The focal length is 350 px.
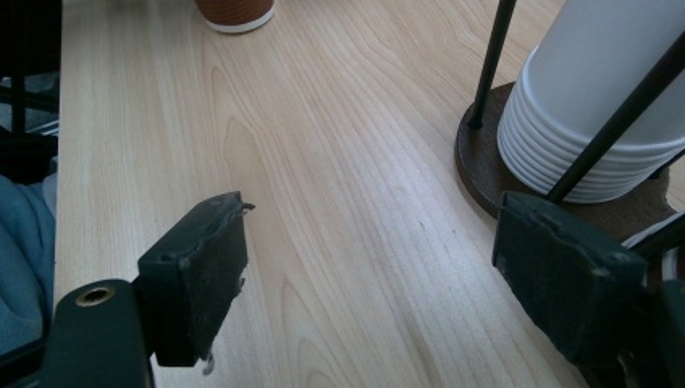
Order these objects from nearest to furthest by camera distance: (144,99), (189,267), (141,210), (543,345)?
(189,267)
(543,345)
(141,210)
(144,99)

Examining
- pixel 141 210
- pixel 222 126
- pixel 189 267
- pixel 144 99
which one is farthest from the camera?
pixel 144 99

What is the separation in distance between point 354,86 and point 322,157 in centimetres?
6.4

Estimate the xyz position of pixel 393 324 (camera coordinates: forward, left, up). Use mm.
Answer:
(170, -25, -63)

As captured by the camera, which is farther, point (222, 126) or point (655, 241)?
point (222, 126)

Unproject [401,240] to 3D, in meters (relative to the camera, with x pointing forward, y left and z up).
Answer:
(0.191, -0.032, -0.025)

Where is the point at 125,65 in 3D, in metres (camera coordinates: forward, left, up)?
(0.292, 0.181, 0.107)

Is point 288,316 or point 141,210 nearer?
point 288,316

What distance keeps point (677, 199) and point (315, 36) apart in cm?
25.7

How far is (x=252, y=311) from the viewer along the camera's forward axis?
0.594 feet

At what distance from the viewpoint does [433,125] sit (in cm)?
22.6

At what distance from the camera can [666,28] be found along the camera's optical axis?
0.105 m

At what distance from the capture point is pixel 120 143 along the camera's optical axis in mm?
250

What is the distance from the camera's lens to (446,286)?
0.577 feet

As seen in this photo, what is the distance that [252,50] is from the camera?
282 mm

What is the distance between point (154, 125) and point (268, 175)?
0.340 feet

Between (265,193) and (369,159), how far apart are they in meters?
0.067

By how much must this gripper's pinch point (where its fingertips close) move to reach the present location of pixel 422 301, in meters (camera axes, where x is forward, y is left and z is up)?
(0.062, -0.031, -0.047)

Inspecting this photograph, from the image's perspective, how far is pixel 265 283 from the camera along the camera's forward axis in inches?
7.37

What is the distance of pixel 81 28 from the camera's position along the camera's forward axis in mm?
326

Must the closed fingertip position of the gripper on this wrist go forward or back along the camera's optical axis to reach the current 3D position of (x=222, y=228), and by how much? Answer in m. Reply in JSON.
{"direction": "back", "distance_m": 0.031}

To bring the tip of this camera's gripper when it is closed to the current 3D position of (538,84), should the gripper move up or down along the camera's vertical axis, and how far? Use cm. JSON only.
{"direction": "up", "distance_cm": 5.4}

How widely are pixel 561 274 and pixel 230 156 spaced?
20.4 cm

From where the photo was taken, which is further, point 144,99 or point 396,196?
point 144,99

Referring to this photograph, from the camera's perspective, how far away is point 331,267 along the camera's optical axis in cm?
18.7

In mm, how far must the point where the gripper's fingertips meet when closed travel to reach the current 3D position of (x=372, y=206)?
91

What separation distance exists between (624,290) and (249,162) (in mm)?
203
